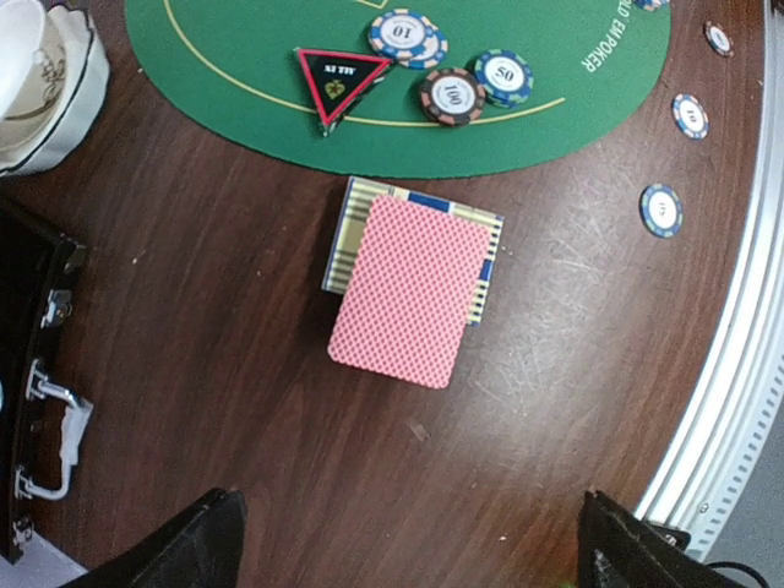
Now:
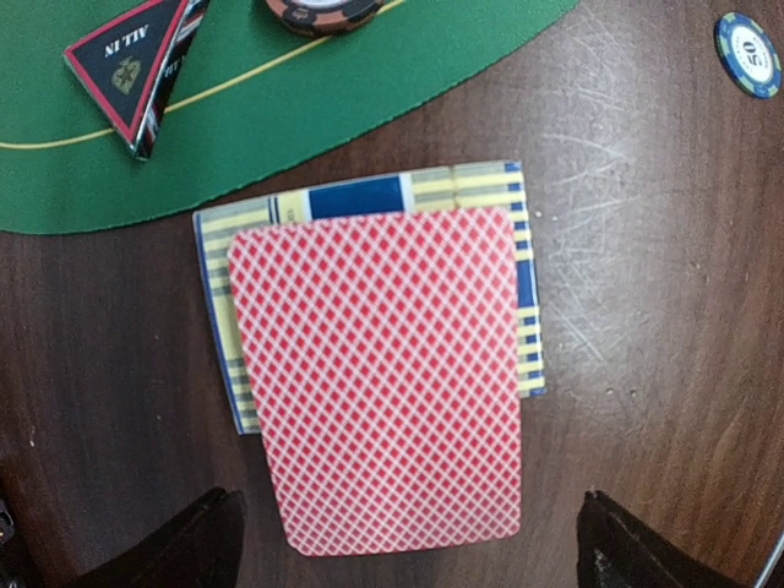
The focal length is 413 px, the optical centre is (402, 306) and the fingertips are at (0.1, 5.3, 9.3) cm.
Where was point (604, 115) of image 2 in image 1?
[555, 214]
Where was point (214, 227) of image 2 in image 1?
[358, 187]
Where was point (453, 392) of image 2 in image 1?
[439, 305]
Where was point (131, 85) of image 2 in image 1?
[336, 96]
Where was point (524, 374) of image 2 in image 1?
[472, 311]
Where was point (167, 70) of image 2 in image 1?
[356, 98]
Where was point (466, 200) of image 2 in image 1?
[474, 222]
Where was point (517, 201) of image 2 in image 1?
[495, 233]
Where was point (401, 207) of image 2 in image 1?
[448, 213]
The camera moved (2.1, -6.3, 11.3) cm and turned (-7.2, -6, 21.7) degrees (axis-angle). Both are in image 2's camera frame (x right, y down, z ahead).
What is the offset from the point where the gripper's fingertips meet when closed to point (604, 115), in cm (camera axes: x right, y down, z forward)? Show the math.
Match in image 1: (555, 214)
Lens distortion: too large to triangulate
Depth: about 11.7 cm
Right of the camera: about 6.8 cm
Down from the camera: about -6.4 cm
Offset = (right, down, depth) - fingertips = (6.8, -6.4, 11.7) - (0.1, 5.3, 9.3) = (6.7, -11.7, 2.4) cm
Between the fingers? no
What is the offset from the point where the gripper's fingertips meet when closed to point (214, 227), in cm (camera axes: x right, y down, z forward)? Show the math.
Match in image 1: (358, 187)
Lens distortion: large, but it mostly cancels out here
With the camera's turn undone = (358, 187) rotated by (7.2, 6, -21.7) degrees = (348, 149)
Parallax in x = 348 - 214 = 134 px
Pixels from centre = 348 - 402 = -54 px
Depth = (focal length * move right - pixels from centre * move ahead) / parallax = (413 * 2.1 - (-54) * 11.3) / 134 = (867.3 - (-610.2)) / 134 = 1477.5 / 134 = 11.0 cm
Right of the camera: about -5.5 cm
Down from the camera: about -2.3 cm
Offset = (right, down, depth) - fingertips = (-5.5, -2.3, 11.0) - (0.1, 5.3, 9.3) = (-5.6, -7.6, 1.7) cm
Between the fingers? no
